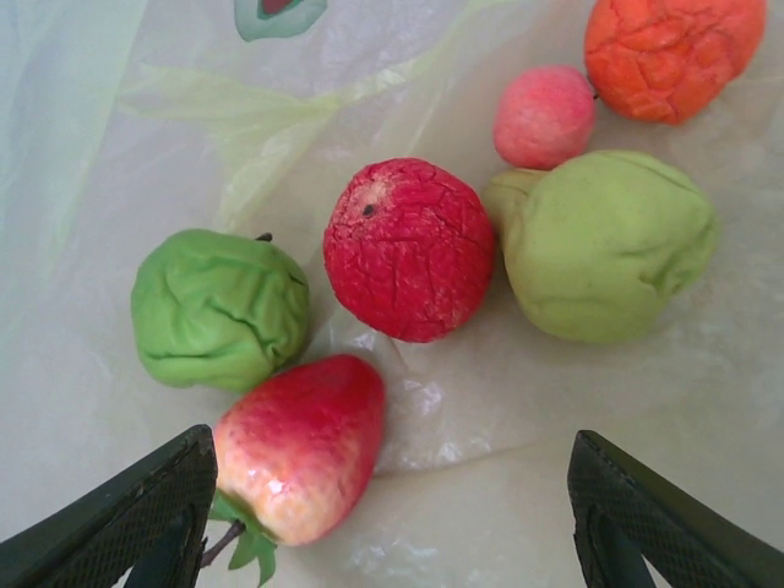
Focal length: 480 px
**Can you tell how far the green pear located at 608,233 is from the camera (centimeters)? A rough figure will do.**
14 cm.

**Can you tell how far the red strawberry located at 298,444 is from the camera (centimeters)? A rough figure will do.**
16 cm.

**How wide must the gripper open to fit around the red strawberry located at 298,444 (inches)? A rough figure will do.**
3 in.

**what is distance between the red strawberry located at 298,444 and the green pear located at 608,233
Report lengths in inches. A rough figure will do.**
5 in.

